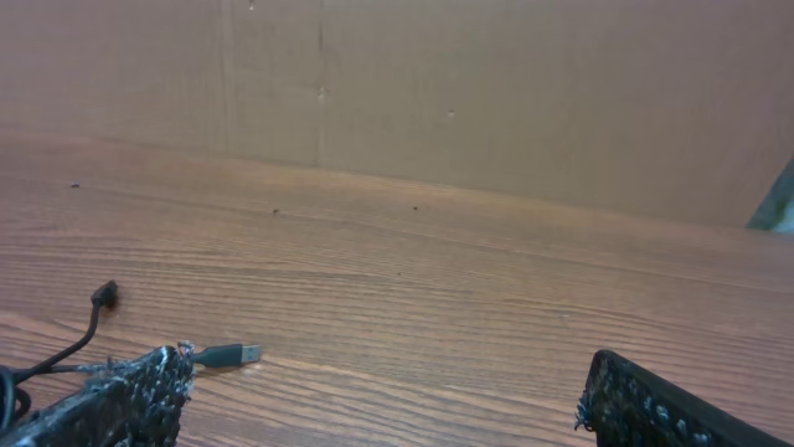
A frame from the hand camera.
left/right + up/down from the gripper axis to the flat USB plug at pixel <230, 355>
left 12.4 centimeters; down 14.6 centimeters
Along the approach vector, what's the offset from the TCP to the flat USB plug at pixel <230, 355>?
roughly 16.0 centimeters
